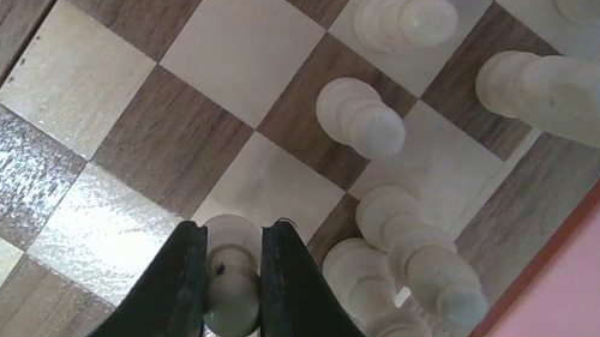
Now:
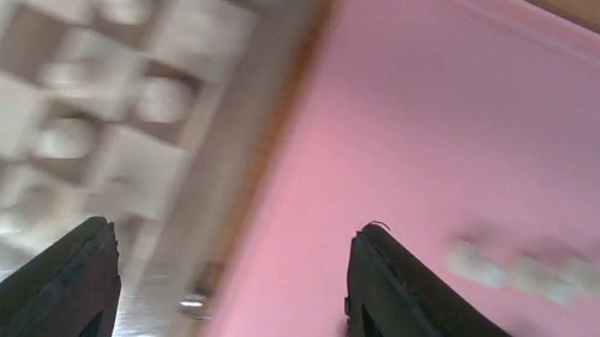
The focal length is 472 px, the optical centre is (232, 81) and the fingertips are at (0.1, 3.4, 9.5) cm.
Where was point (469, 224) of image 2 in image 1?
out of view
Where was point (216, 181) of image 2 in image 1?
[532, 214]
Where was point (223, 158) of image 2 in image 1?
[554, 185]
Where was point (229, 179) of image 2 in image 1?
[554, 213]
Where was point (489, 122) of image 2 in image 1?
out of view
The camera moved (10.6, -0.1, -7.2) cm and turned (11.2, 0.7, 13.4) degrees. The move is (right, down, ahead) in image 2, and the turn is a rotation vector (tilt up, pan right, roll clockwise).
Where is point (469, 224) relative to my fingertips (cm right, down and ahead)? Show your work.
Same point in image 1: out of view, so can't triangulate
Estimated depth ≈ 22.0 cm
Right of the camera ≈ 11.2 cm
Down from the camera ≈ 6.7 cm
Offset = (right, down, depth) − fingertips = (11.2, 6.7, 22.0) − (0.1, 3.4, 9.5) = (11.1, 3.3, 12.5) cm
Is that point where the fingertips would close? no
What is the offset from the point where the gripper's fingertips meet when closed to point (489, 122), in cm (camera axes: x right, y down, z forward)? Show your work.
Same point in image 1: out of view, so can't triangulate
Estimated depth ≈ 22.4 cm
Right of the camera = (x − centre x) × depth ÷ focal length = (489 − 232) × 22.4 ÷ 472 = 12.2 cm
Down from the camera = (y − centre y) × depth ÷ focal length = (122 − 81) × 22.4 ÷ 472 = 1.9 cm
Offset = (right, down, depth) − fingertips = (12.2, 1.9, 22.4) − (0.1, 3.4, 9.5) = (12.1, -1.5, 12.9) cm
Is that point where the fingertips would close? no
